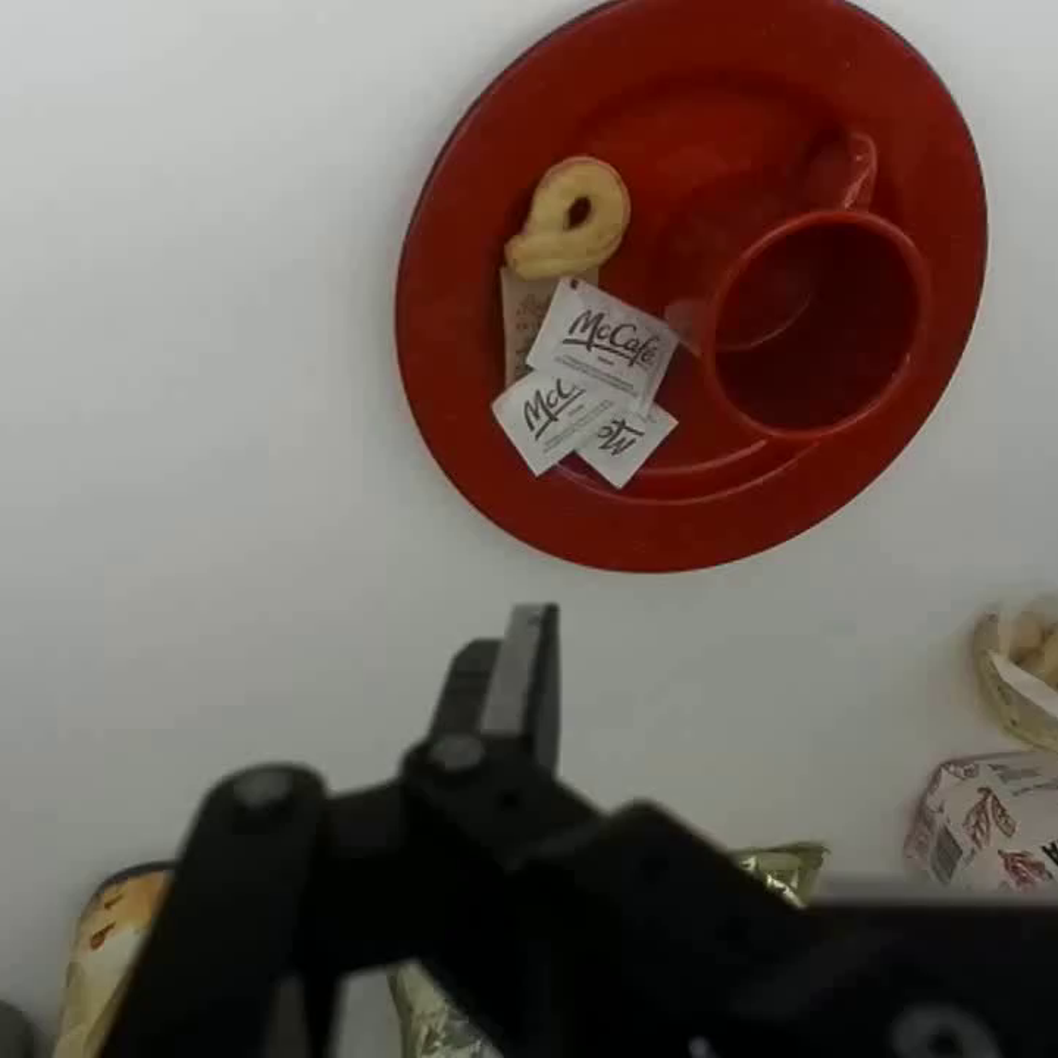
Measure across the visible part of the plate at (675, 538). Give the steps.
True size ≈ 26.3 cm
Edges: (397, 286), (980, 286)
Size in pixels = 980 − 397 = 583 px
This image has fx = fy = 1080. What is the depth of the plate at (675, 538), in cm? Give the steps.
Distance from the camera = focal length × true size / size in pixels = 1080 × 26.3 / 583 = 48.7 cm
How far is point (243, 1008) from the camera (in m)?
0.081
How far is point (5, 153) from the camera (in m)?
0.377
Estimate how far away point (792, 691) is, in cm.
62.0
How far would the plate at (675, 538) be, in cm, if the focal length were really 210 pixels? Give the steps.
Distance from the camera = focal length × true size / size in pixels = 210 × 26.3 / 583 = 9.5 cm
